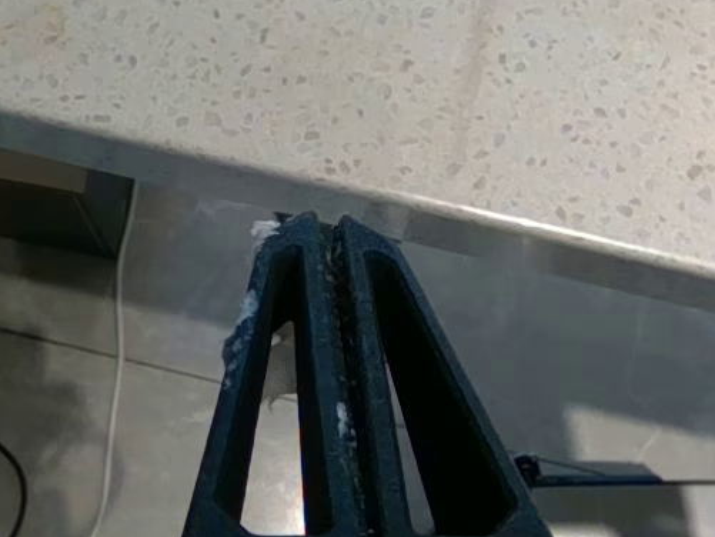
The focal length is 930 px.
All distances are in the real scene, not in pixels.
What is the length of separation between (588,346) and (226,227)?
44.2 centimetres

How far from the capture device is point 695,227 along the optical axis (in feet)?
0.899

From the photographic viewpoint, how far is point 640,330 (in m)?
1.091

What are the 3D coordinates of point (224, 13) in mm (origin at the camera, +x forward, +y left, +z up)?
(269, 39, 75)

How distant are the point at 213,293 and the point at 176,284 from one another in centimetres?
4.6

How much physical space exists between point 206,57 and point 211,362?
827 mm

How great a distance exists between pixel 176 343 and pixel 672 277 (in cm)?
84.6

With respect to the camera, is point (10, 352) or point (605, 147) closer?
point (605, 147)

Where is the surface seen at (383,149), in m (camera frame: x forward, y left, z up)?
(0.266, -0.007, 0.034)

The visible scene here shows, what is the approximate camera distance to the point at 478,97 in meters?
0.274

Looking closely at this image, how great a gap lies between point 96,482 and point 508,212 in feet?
2.837

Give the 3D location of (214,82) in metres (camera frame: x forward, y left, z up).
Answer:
(0.264, 0.042, 0.054)

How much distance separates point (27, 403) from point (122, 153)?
84.4cm

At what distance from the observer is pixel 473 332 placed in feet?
3.525

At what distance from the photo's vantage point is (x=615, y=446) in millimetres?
1065

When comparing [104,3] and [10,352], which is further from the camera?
[10,352]

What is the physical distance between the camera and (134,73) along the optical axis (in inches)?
10.28

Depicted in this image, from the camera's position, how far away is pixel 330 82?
0.269m

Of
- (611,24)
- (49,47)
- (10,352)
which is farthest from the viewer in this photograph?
(10,352)

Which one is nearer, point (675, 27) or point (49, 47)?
point (49, 47)

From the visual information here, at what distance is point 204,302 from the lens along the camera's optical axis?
107.6 cm

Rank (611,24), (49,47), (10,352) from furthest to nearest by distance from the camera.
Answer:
(10,352) → (611,24) → (49,47)

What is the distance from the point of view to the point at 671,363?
1086 millimetres
